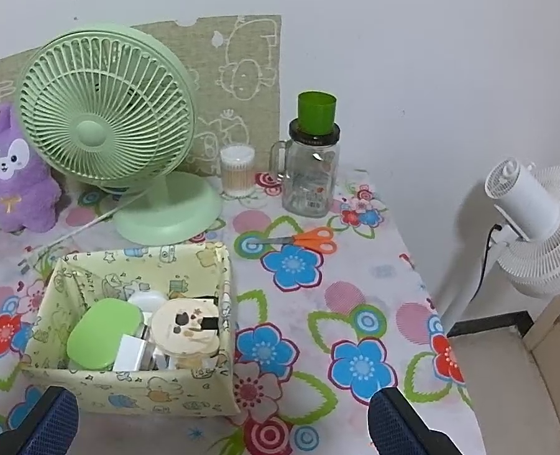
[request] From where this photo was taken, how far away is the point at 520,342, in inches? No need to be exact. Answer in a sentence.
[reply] The camera is separated from the point at 520,342 by 50 inches.
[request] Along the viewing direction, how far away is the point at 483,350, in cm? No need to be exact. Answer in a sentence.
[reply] From where the picture was taken, the point at 483,350 is about 125 centimeters away.
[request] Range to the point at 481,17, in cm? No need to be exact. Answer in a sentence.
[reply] Relative to the camera, the point at 481,17 sits at a depth of 55 centimeters.
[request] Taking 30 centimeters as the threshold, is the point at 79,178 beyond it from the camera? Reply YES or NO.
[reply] YES
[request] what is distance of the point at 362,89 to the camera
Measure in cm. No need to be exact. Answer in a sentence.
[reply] From the lens, the point at 362,89 is about 62 centimeters away.
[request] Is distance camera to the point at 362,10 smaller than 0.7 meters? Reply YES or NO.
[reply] YES
